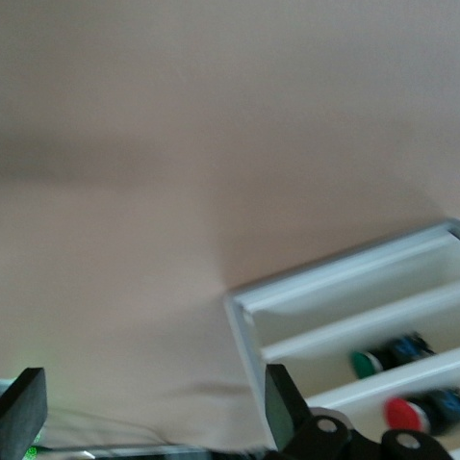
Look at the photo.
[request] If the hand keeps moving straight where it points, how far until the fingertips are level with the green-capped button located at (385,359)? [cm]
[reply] 23.4 cm or so.
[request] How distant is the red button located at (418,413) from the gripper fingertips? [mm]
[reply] Around 310 mm to the red button located at (418,413).
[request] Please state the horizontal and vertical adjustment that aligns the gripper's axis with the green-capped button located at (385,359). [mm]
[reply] In the gripper's own frame, pointing the fingers straight at the green-capped button located at (385,359) calls for a shift of 234 mm to the right and 97 mm down.
